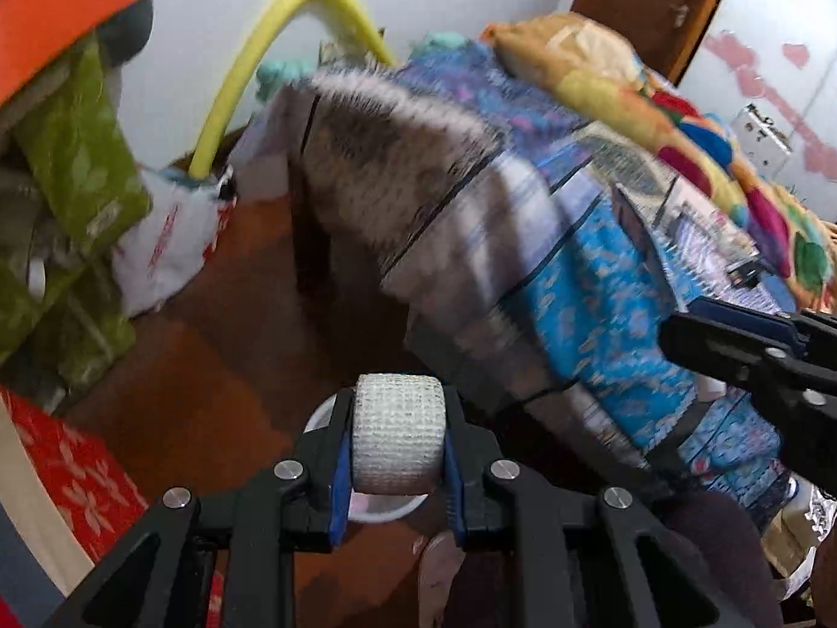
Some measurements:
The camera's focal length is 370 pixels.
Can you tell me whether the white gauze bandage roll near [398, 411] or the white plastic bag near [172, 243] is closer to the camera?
the white gauze bandage roll
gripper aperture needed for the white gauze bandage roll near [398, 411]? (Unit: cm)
2.4cm
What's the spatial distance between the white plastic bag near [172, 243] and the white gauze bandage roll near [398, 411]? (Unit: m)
0.757m
